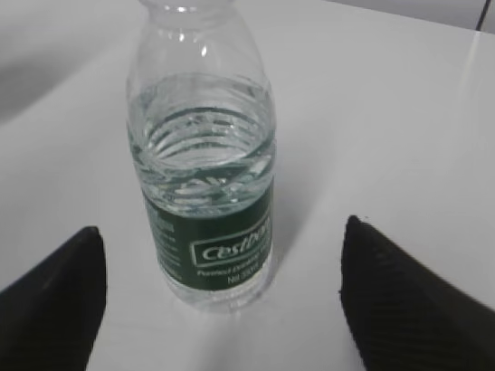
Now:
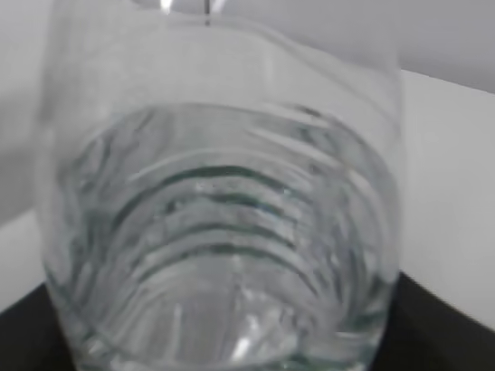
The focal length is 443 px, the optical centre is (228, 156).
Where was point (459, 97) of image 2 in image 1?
[350, 18]
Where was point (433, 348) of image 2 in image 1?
on the gripper
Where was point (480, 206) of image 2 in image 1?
[358, 90]
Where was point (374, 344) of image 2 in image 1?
on the gripper
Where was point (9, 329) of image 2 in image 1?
on the gripper
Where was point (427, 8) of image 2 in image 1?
out of view
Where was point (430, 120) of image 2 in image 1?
[329, 37]
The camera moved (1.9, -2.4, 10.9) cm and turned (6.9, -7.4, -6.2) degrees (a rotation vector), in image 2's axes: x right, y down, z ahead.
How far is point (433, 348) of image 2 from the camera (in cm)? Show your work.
Match in image 1: it moves with the camera, so can't triangulate
Estimated depth ≈ 6.5 cm
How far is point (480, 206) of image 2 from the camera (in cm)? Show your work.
Match in image 1: (358, 90)
Lens distortion: small
Corrected for the turn = (358, 90) rotated by (-6.9, 7.4, 6.2) degrees = (425, 160)
Parallax in x = 425 - 480 = -55 px
Pixels from centre = 425 - 228 = 197 px
Depth = (focal length × move right - pixels from centre × move ahead) / parallax = (443 × 1.9 - 197 × 10.9) / (-55) = (841.7 - 2147.3) / (-55) = -1305.6 / (-55) = 23.7 cm
